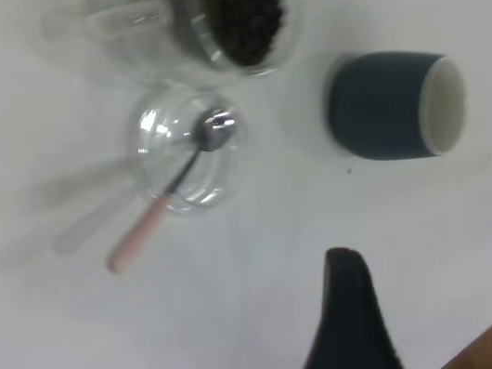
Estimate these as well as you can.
Turn the image a quarter turn anticlockwise: which of the grey cup located at (392, 104) or the pink spoon located at (170, 196) is then nearer the left-hand edge?
the grey cup
Is there more horizontal room between the grey cup located at (392, 104) and the left edge of the photo than between it and the right edge?
yes
If this photo were printed as a transparency, would the grey cup located at (392, 104) appear on the right or left when viewed face-up?
right
To drag a selection box from the center of the grey cup located at (392, 104) to the center of the pink spoon located at (170, 196) in top-origin pixel coordinates, would the y displacement be negative or positive?
positive
Counting pixel rows from the top of the image, which of the coffee cup located at (200, 5) or the cup lid located at (183, 149) has the higher row index?
the cup lid
